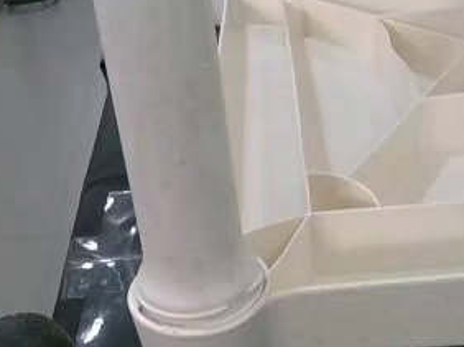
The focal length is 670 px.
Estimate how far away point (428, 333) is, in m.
0.23
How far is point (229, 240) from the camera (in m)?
0.22
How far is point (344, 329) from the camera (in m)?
0.23
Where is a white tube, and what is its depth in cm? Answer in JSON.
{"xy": [201, 277], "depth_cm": 22.0}
